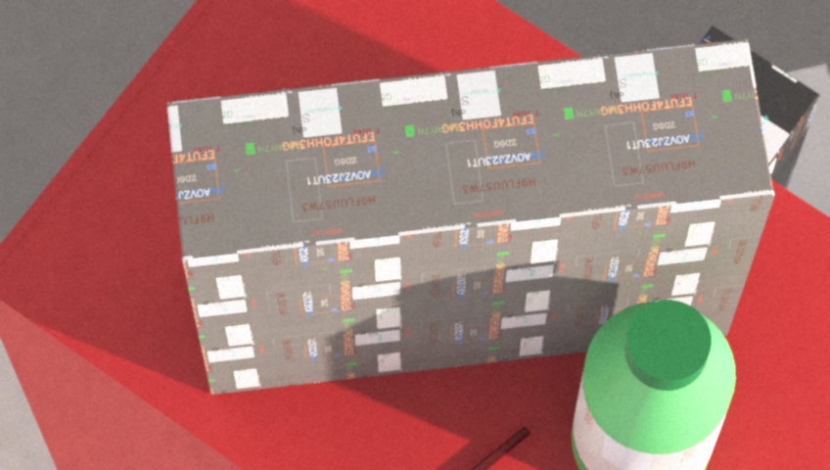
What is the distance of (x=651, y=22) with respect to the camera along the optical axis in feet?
8.038

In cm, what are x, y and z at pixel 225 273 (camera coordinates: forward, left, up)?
(103.3, 6.7, -1.4)

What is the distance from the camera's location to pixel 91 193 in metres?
1.197

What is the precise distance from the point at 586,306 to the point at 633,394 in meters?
0.071

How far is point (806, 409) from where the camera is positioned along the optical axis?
1.168 metres

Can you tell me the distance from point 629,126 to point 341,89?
0.337 feet

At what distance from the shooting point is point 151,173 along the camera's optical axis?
120.0cm

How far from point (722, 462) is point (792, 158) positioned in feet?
1.519

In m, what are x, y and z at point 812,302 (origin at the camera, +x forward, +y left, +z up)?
(1.183, -0.160, -0.027)

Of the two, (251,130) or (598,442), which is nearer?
(251,130)

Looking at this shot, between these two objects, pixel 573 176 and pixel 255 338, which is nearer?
pixel 573 176

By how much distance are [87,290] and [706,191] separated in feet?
0.933

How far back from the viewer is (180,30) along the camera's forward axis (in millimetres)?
1221

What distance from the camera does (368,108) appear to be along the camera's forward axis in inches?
40.78

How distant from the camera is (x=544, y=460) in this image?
1.160 metres

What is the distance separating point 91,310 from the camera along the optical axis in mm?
1181

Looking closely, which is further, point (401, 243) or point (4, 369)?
point (4, 369)
